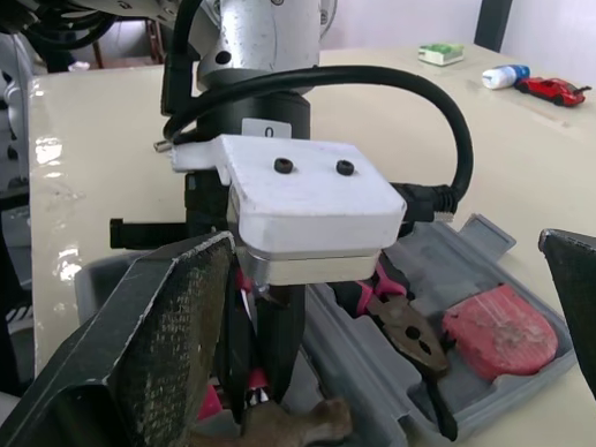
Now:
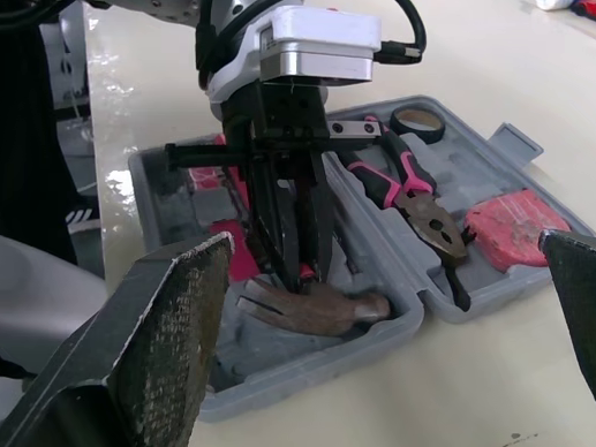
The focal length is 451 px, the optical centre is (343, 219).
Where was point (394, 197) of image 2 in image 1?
[367, 303]
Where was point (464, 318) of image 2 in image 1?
[451, 446]
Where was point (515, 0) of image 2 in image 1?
[462, 80]
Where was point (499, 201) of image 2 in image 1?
[477, 300]
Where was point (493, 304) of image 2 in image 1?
[482, 424]
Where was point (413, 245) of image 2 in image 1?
[390, 361]
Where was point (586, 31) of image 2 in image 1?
[532, 109]
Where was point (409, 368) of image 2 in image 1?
out of view
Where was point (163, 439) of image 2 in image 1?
on the gripper
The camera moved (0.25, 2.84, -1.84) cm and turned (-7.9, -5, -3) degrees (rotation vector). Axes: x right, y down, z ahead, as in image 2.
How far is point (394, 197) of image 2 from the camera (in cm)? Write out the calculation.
Same point in image 1: (367, 303)
Lens distortion: small
With the camera's turn undone = (367, 303) rotated by (7.9, 5, 3) degrees = (403, 242)
Shift in y = 242 - 197 = 45 px
Pixels from centre = 242 - 219 = 23 px
Depth = (focal length · move down - pixels from centre · move ahead) / shift = (451 · 2.84 - 23 · (-1.84)) / 45 = (1280.84 - (-42.32)) / 45 = 1323.16 / 45 = 29.4 cm
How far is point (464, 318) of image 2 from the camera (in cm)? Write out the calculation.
Same point in image 1: (451, 446)
Lens distortion: small
With the camera's turn undone = (451, 446) rotated by (7.9, 5, 3) degrees = (476, 383)
Shift in y = 383 - 318 = 65 px
Pixels from centre = 383 - 219 = 164 px
Depth = (focal length · move down - pixels from centre · move ahead) / shift = (451 · 2.84 - 164 · (-1.84)) / 65 = (1280.84 - (-301.76)) / 65 = 1582.6 / 65 = 24.3 cm
